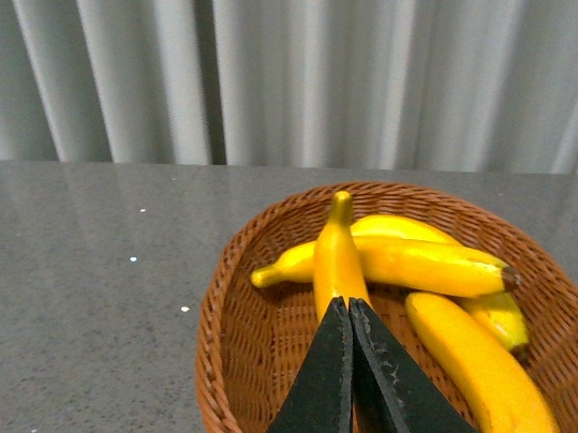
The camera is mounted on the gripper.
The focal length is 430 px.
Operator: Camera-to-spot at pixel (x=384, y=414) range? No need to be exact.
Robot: 7 centimetres.
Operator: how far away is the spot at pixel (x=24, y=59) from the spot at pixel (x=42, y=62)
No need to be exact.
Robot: 5 centimetres.
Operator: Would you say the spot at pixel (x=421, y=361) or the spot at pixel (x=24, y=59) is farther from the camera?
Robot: The spot at pixel (x=24, y=59).
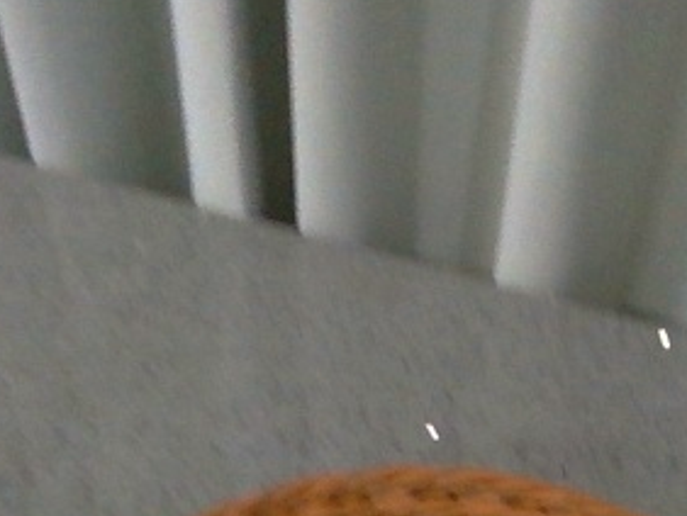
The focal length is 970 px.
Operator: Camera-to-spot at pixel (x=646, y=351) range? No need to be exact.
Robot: 45 centimetres.
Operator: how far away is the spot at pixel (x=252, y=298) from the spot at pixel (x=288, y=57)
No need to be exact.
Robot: 12 centimetres.
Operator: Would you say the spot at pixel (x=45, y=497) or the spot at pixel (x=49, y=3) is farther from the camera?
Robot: The spot at pixel (x=49, y=3).
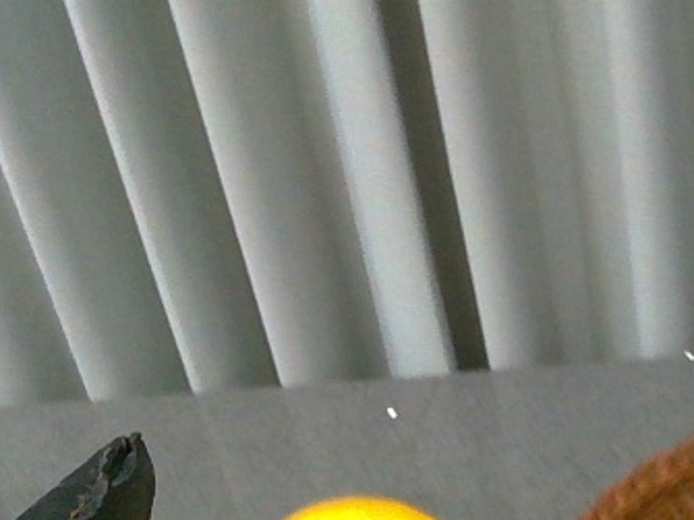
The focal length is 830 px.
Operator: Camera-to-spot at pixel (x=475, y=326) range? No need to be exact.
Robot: 63 centimetres.
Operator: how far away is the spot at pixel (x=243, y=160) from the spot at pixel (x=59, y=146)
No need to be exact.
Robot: 16 centimetres.
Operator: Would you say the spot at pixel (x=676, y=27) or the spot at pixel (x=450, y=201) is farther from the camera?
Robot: The spot at pixel (x=450, y=201).
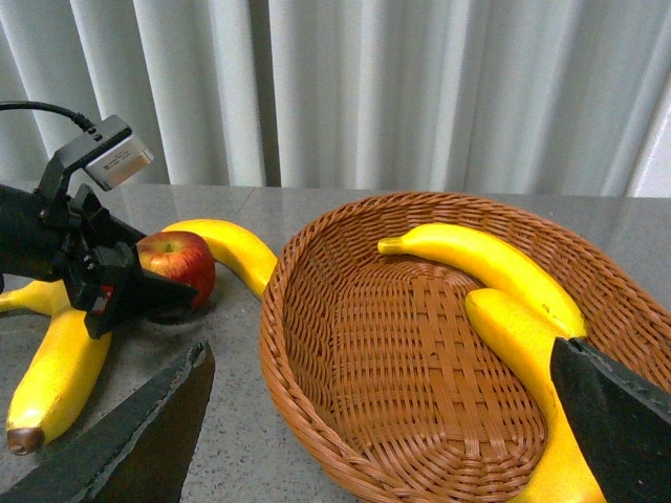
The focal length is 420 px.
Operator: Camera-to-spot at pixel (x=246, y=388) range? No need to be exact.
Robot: 29 centimetres.
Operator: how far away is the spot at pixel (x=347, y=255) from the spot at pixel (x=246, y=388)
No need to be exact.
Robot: 16 centimetres.
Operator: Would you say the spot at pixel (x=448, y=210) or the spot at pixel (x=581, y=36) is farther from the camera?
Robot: The spot at pixel (x=581, y=36).
